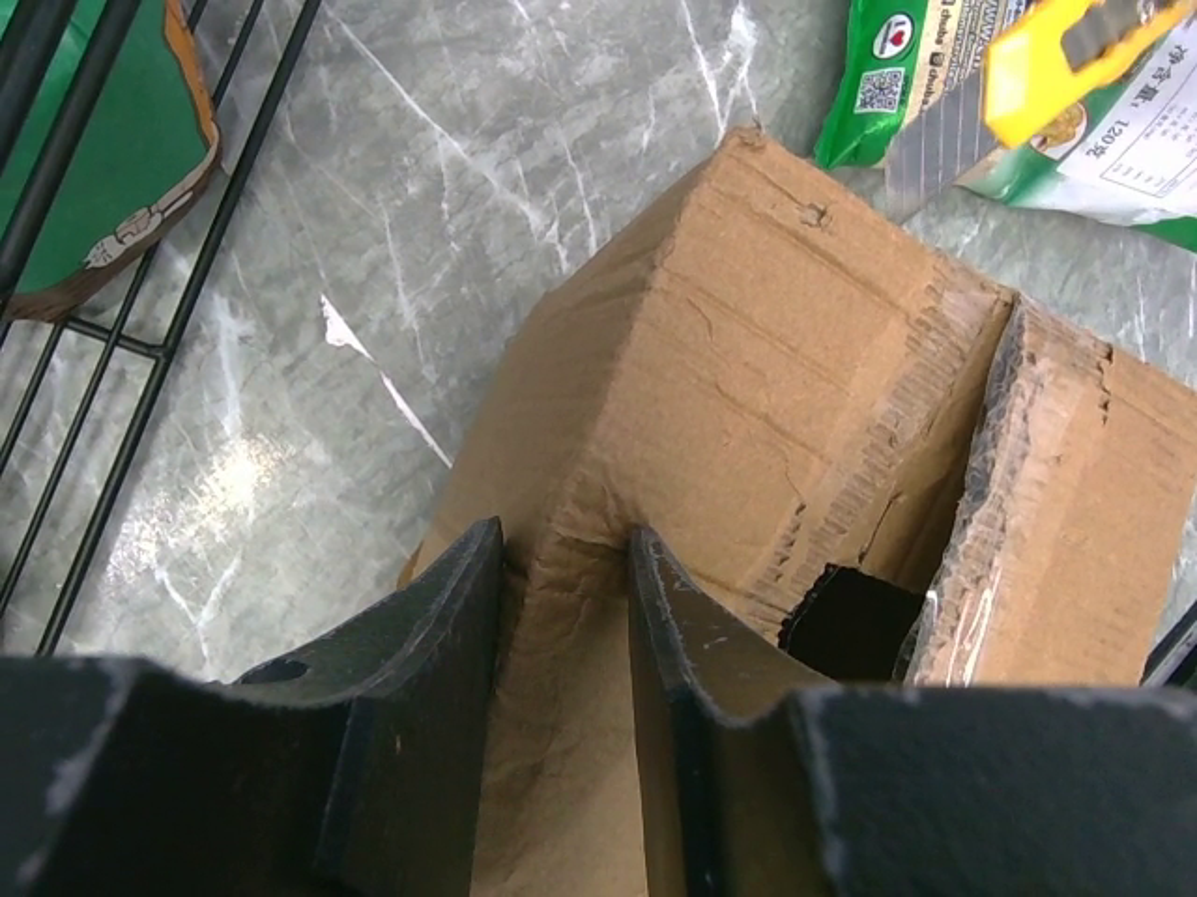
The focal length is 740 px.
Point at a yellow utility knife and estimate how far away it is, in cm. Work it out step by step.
Location: (1070, 47)
Edge pixels: (995, 39), (1052, 121)
Size in pixels = √((1052 - 995)² + (121 - 39)²) = 100 px
Actual size ≈ 2.1 cm
Depth = focal length · actual size / size in pixels = 740 · 2.1 / 100 = 15.5 cm
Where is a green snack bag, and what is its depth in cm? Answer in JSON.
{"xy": [1115, 159], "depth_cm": 34.2}
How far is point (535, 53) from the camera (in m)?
0.309
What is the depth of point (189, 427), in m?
0.270
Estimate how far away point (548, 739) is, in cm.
13.7
